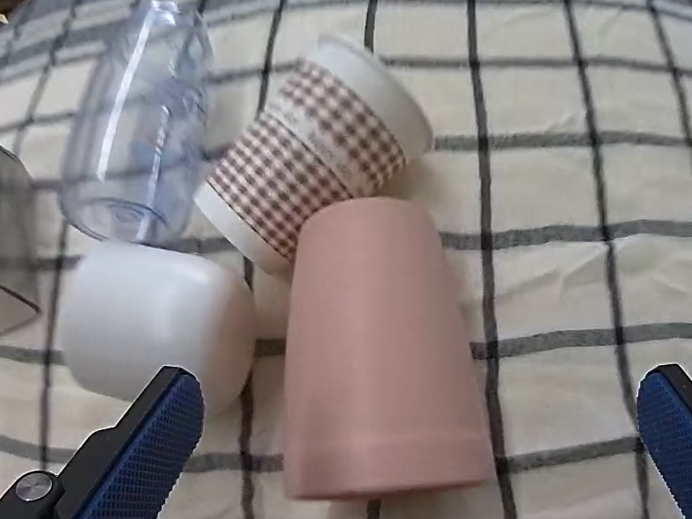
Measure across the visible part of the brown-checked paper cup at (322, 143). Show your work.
Physical size ≈ 9.2 cm
Edges: (224, 237), (394, 76)
Size in pixels = sqrt((394 - 224)^2 + (237 - 76)^2) = 234 px
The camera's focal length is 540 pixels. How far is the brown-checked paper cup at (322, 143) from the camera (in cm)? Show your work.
Depth = focal length * physical size / size in pixels = 540 * 9.2 / 234 = 21.2 cm
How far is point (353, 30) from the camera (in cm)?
30.8
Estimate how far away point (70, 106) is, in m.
0.296
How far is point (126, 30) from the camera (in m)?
0.243
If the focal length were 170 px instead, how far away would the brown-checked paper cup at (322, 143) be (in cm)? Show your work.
Depth = focal length * physical size / size in pixels = 170 * 9.2 / 234 = 6.7 cm
